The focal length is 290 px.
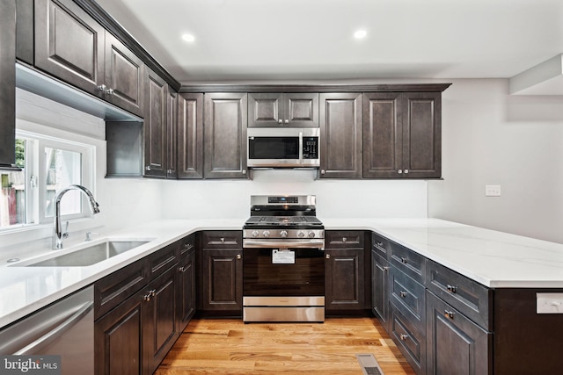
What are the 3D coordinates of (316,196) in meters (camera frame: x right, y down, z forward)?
(0.40, 0.10, 3.35)

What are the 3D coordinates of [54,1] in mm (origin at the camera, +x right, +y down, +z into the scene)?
(-1078, -884, 1371)

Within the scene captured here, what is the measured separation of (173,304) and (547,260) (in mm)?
2326

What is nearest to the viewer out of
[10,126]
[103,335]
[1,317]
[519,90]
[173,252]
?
[1,317]

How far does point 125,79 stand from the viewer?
2008 mm

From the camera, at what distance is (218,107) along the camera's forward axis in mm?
3064

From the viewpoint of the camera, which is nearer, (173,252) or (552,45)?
(173,252)

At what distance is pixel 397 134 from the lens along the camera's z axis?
119 inches

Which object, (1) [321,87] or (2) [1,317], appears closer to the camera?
(2) [1,317]

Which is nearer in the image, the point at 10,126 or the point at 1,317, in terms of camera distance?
the point at 1,317

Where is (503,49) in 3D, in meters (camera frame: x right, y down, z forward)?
(2.06, -1.28, 2.68)

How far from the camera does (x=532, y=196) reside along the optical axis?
3283mm

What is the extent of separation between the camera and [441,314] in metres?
1.56

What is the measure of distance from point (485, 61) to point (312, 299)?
2.93 m

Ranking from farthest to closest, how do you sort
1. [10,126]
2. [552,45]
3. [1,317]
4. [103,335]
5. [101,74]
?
[552,45]
[101,74]
[103,335]
[10,126]
[1,317]

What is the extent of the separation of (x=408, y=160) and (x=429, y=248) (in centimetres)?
149

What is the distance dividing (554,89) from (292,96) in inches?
111

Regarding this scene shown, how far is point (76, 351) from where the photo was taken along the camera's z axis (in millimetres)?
1149

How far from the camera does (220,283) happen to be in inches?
109

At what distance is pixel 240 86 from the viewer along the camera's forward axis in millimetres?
3018

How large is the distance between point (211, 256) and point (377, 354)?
5.36ft

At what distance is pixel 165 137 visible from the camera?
275 centimetres

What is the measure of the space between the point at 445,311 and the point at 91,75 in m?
2.33
